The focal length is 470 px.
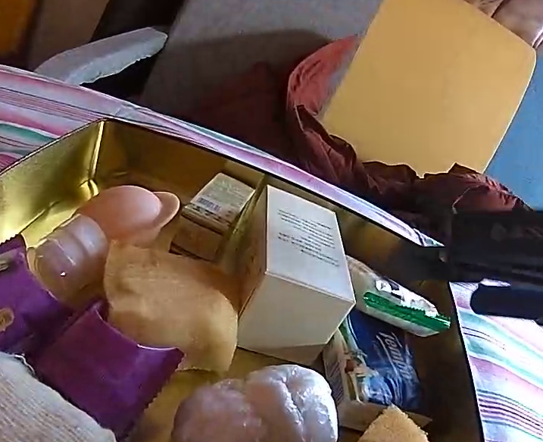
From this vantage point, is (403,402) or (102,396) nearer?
(102,396)

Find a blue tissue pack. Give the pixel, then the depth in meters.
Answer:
[377, 365], 0.231 meters

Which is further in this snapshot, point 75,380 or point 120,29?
point 120,29

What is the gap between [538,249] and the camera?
14.2 cm

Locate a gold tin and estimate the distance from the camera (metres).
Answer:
[51,154], 0.272 metres

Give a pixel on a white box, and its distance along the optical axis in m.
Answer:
(294, 266), 0.231 m

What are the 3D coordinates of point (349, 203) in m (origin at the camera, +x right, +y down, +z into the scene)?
(0.081, -0.020, 0.485)

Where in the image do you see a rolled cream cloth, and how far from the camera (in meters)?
[5,434], 0.118 meters

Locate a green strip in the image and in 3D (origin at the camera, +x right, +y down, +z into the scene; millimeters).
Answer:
(399, 303), at (71, 44, 248)

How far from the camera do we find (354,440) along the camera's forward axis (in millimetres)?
219

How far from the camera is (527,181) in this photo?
3.262ft

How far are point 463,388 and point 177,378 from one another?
14.9cm

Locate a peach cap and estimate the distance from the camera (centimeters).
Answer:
[110, 227], 23.5 centimeters

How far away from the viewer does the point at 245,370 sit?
0.234 metres

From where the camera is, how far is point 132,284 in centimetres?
20.7

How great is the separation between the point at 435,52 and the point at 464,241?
0.906 metres

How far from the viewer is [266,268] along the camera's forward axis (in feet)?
0.718

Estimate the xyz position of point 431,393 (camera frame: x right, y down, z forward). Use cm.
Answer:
(9.3, 9.6, 24.3)

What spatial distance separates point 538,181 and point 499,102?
0.213 metres

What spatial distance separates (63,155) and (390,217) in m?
0.356

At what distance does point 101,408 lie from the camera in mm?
157

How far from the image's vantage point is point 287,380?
184 millimetres

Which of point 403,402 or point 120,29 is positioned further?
point 120,29
